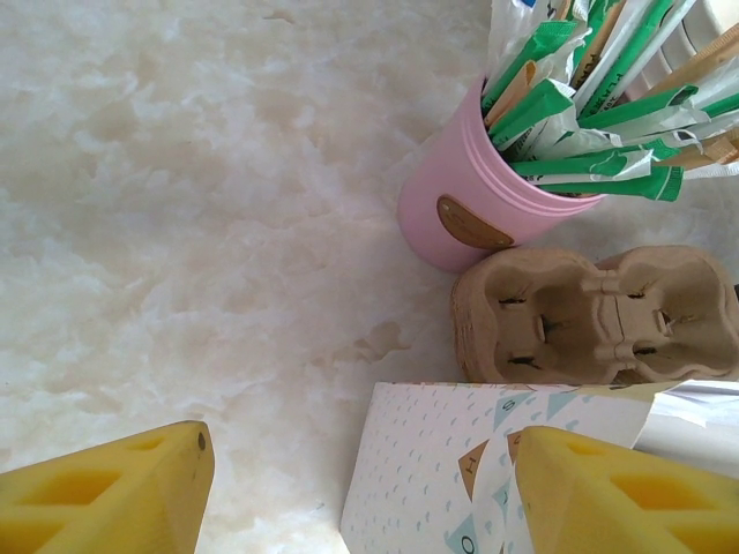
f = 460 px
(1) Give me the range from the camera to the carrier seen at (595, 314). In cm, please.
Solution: About 31.3 centimetres.
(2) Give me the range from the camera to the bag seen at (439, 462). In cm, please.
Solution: About 18.8 centimetres.
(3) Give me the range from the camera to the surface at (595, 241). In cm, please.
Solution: About 42.5 centimetres.
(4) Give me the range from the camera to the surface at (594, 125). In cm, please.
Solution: About 22.7 centimetres.
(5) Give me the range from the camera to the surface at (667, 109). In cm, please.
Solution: About 18.6 centimetres.
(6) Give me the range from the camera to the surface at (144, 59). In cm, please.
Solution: About 37.9 centimetres.
